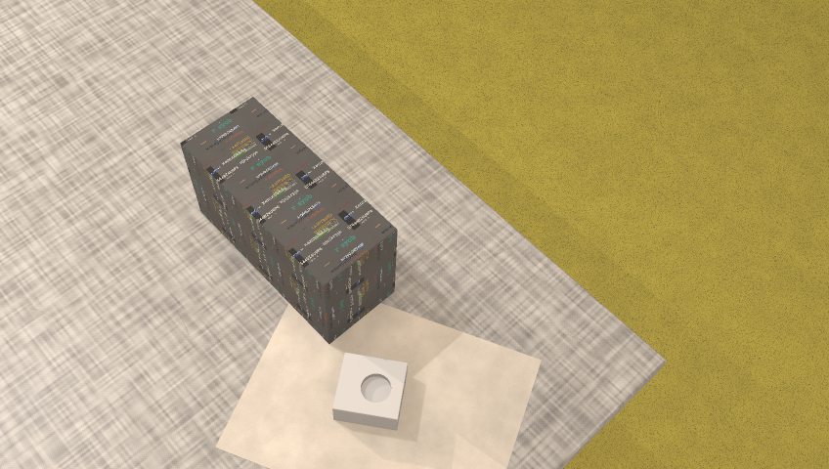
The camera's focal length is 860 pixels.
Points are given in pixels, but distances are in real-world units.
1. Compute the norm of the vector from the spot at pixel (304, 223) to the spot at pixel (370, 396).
18 cm
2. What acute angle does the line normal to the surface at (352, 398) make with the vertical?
0°
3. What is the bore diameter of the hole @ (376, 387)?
3 cm
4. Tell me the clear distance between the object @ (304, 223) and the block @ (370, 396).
3 cm
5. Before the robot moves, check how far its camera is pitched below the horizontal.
58°
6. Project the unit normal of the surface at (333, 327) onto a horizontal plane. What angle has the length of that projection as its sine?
90°
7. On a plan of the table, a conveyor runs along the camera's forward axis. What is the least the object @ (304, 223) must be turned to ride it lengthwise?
47°
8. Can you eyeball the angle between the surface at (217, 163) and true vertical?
90°
